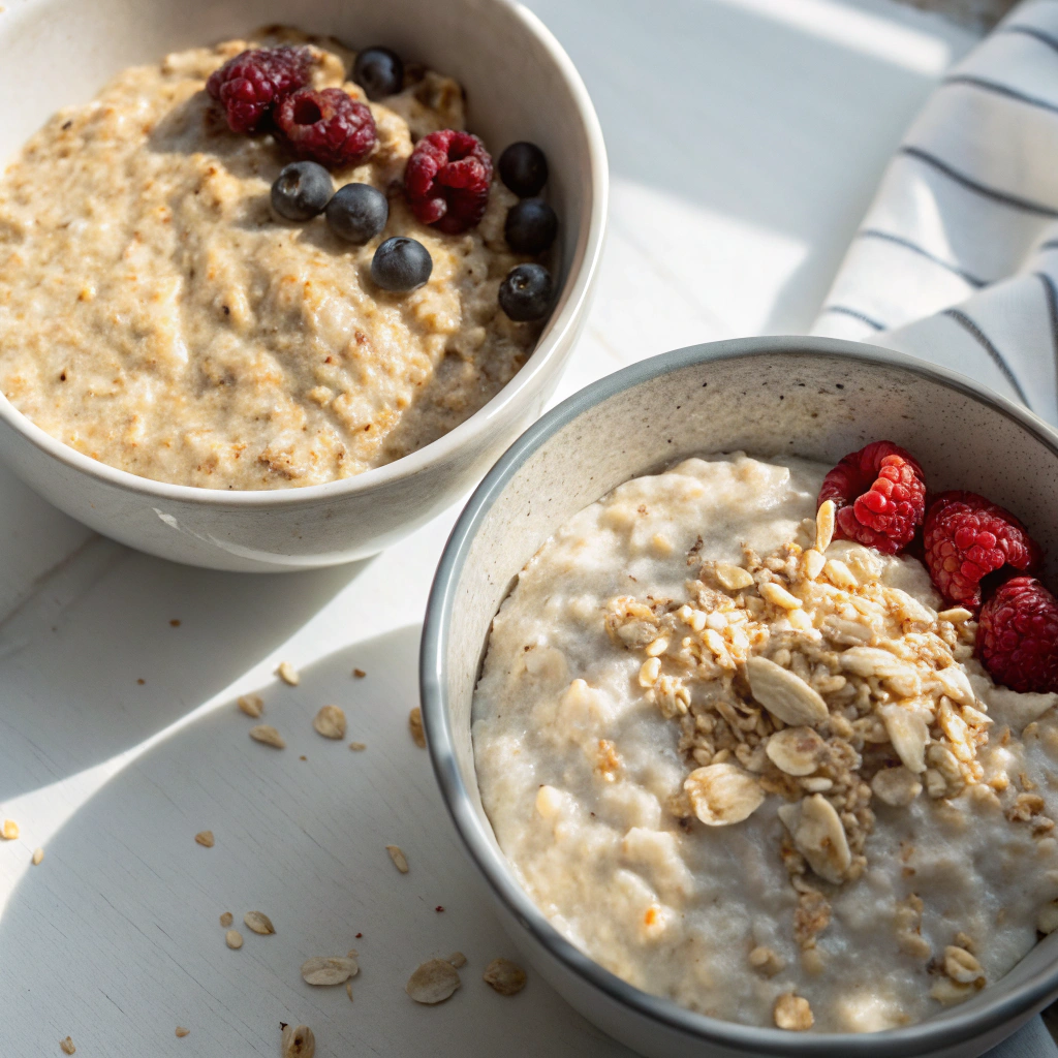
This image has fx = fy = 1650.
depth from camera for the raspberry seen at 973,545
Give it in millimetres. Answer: 296 mm
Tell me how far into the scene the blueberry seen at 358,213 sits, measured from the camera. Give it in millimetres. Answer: 320 mm
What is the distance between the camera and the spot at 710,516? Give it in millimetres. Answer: 309 mm
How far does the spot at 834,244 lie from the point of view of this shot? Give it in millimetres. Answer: 397 mm
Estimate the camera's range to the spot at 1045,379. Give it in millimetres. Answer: 359 mm
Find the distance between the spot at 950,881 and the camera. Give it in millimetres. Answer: 275 mm
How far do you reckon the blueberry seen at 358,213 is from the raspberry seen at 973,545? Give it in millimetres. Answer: 132 mm
